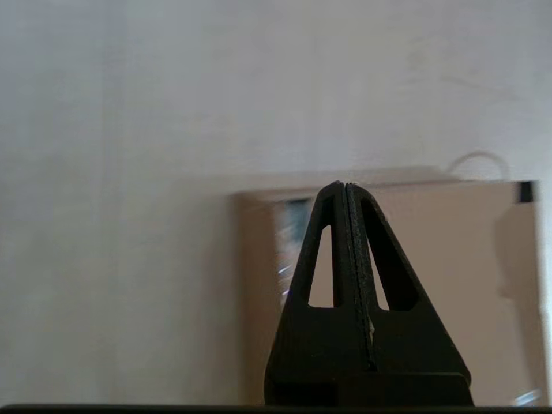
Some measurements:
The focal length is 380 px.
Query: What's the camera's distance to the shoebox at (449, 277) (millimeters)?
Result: The shoebox at (449, 277) sits about 364 millimeters away.
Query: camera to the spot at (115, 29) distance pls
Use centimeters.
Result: Depth: 35.5 centimeters.
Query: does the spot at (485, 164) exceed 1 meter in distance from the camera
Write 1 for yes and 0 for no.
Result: 0
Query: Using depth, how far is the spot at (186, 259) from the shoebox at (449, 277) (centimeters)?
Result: Best guess: 26.9 centimeters.
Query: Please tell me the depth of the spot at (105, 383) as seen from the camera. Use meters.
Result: Estimated at 0.372 meters.
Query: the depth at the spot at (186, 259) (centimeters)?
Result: That's 39.3 centimeters.
